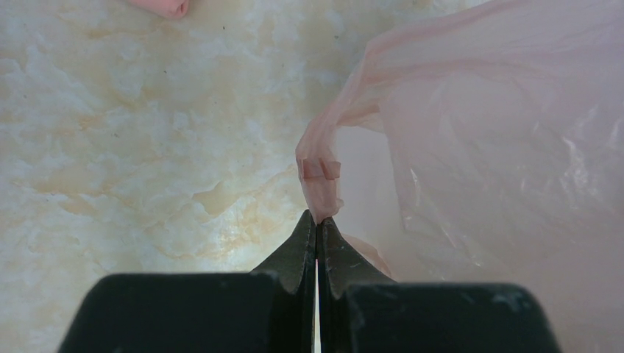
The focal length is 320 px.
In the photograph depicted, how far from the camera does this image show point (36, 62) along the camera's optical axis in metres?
0.248

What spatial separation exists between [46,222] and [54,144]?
6.6cm

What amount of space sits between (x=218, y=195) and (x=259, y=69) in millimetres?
127

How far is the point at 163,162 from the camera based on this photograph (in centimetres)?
28.7

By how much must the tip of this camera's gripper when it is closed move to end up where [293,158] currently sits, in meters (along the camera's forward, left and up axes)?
(0.176, 0.024, 0.038)

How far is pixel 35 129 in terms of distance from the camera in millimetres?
254

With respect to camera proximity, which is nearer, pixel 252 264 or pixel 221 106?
pixel 221 106

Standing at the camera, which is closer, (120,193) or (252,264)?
(120,193)

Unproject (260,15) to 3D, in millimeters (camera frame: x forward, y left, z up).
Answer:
(296, 53, 151)

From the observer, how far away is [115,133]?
272 millimetres

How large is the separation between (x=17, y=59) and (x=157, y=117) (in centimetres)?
10.5

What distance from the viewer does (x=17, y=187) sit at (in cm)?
25.5

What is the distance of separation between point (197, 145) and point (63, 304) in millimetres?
183

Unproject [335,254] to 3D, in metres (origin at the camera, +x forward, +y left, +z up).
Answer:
(0.096, -0.006, -0.024)

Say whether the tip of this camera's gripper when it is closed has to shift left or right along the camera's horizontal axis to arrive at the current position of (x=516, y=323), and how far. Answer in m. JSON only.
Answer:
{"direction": "right", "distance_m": 0.020}

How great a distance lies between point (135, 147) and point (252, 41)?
143mm

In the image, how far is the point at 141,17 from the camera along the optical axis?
0.266 meters

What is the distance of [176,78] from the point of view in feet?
0.921

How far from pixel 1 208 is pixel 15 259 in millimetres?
44

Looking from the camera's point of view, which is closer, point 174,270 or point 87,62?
point 87,62

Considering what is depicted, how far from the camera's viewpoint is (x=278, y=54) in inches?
12.05

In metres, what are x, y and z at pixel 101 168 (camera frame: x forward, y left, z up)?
(0.272, 0.187, 0.007)

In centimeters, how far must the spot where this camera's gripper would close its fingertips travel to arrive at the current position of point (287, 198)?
18.2

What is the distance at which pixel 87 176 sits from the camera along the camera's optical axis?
270 millimetres

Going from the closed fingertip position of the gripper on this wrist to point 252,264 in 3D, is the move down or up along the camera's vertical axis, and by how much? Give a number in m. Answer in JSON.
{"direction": "down", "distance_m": 0.071}
